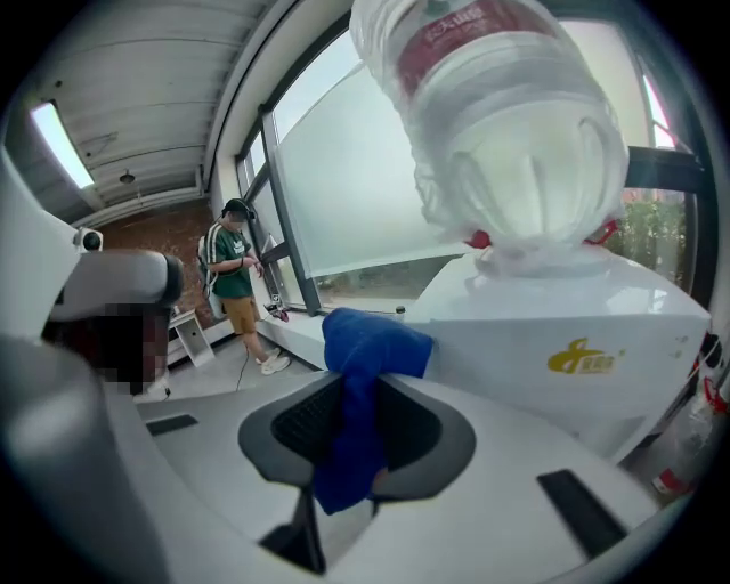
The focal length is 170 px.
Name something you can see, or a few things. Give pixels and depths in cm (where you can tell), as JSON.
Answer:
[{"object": "bottle", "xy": [502, 124]}, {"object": "person", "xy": [234, 280]}, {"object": "cloth", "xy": [362, 376], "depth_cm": 9.6}]

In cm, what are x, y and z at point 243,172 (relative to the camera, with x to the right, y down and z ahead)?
(-162.4, -156.8, 178.4)

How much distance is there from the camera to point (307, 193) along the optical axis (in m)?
1.213

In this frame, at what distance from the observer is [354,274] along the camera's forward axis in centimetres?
131.6

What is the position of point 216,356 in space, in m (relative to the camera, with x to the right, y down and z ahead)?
(-2.347, 1.076, 2.139)

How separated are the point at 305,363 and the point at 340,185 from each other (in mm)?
1502

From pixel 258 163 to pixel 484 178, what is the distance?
95.92 inches

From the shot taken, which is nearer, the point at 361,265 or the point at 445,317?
the point at 445,317

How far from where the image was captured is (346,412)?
94 mm

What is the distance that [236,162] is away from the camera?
67.63 inches

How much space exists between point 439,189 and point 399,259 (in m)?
0.811

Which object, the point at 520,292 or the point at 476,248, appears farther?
the point at 476,248

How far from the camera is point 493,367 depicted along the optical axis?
0.348 ft

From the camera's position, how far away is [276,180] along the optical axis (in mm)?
1293

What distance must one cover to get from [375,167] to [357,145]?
0.647 ft

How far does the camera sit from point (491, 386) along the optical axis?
0.110m

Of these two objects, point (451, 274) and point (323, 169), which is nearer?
point (451, 274)

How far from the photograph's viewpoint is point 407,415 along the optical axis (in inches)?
2.78
